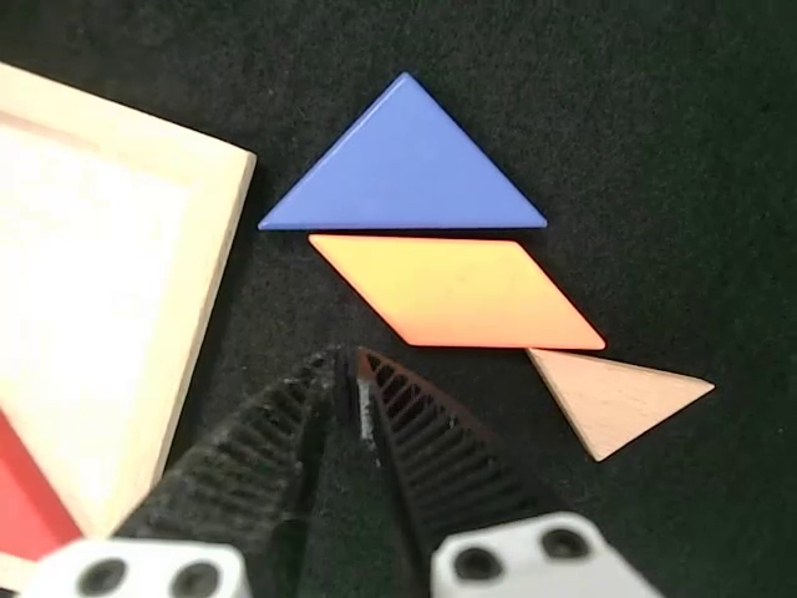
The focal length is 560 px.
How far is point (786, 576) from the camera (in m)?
0.16
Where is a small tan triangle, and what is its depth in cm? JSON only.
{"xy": [617, 399], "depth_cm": 14.2}
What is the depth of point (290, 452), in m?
0.10
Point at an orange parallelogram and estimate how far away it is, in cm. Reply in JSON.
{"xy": [455, 293], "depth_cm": 13.4}
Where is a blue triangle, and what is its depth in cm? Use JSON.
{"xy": [405, 168], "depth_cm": 13.0}
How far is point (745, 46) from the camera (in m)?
0.14
